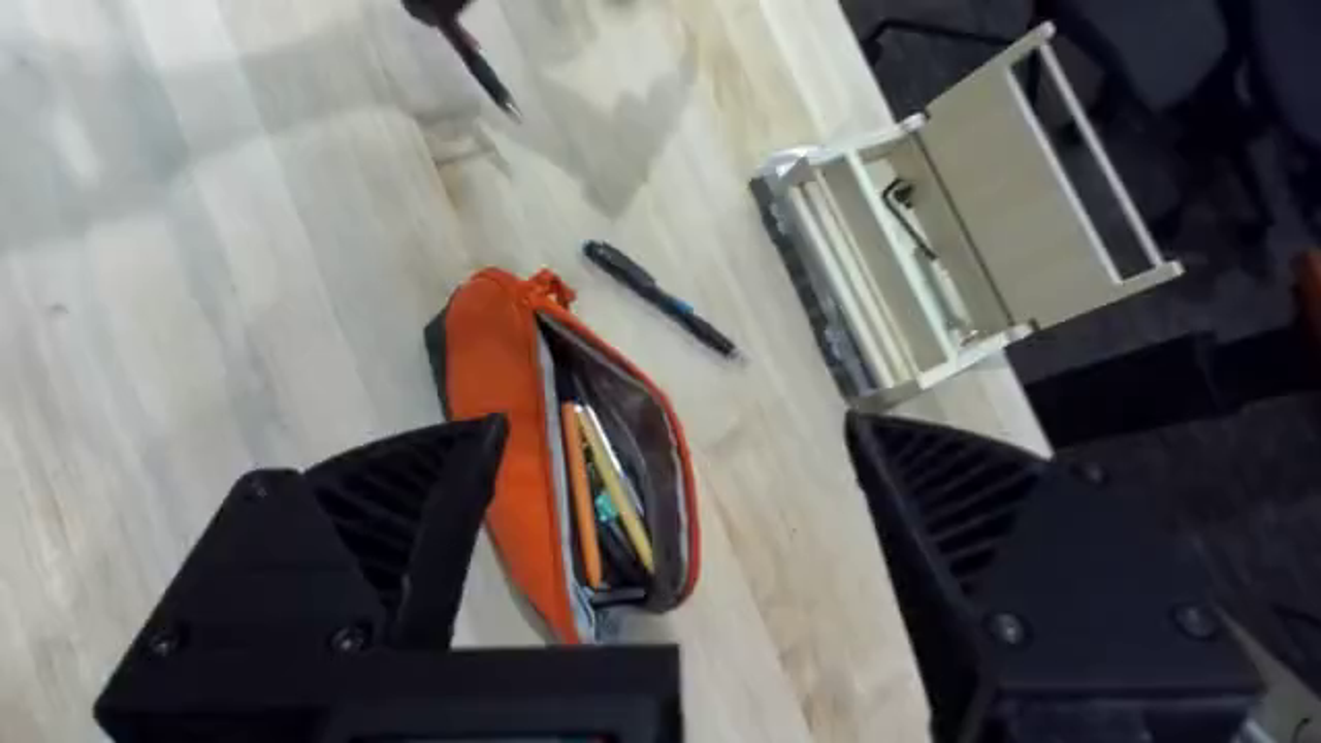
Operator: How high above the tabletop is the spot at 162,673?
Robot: about 37 cm
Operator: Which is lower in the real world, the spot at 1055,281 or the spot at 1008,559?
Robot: the spot at 1055,281
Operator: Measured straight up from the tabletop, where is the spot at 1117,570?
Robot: about 41 cm
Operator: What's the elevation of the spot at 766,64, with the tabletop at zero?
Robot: about 0 cm
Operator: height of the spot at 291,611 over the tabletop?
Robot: about 37 cm
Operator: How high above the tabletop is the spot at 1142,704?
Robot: about 41 cm
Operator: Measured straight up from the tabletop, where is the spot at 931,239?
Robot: about 5 cm
